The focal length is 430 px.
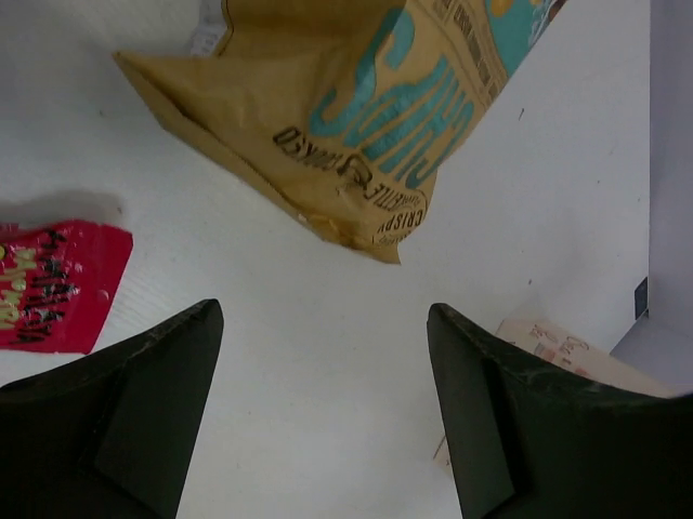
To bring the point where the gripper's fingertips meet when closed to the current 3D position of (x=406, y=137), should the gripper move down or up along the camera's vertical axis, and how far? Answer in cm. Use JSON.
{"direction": "up", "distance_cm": 7.5}

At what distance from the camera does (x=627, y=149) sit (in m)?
0.471

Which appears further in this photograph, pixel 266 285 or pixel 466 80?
pixel 266 285

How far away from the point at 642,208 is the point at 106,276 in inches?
24.93

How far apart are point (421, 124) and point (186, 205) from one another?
0.436ft

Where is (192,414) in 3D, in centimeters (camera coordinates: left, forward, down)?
(4.3, 12.3, 4.4)

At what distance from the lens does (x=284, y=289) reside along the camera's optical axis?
296 mm

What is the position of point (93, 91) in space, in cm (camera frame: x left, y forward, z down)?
(11.1, 19.0, -7.8)

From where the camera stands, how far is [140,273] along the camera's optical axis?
237 millimetres

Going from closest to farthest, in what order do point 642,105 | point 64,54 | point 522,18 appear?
point 64,54 < point 522,18 < point 642,105

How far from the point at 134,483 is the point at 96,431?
22 millimetres

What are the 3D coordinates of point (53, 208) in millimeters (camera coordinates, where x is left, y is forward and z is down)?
(136, 201, -27)

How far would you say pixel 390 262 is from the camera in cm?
29.2

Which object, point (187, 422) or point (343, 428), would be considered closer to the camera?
point (187, 422)

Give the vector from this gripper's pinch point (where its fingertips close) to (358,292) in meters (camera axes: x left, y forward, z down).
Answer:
(-0.022, 0.188, 0.006)

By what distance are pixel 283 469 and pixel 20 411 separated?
36.5 cm

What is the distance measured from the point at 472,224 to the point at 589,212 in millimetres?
202

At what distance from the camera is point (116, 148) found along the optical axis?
205 mm

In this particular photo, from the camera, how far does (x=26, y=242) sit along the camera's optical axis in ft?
0.604

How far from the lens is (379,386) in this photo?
40.7 cm

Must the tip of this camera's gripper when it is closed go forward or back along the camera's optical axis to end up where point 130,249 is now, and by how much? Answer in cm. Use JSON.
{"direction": "forward", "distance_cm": 5.8}

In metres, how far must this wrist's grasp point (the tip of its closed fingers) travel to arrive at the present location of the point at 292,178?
0.080

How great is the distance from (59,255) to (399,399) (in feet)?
1.110

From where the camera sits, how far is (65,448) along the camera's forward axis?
67 mm

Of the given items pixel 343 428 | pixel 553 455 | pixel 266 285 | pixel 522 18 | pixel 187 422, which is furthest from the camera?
pixel 343 428

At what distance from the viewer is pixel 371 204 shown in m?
0.226
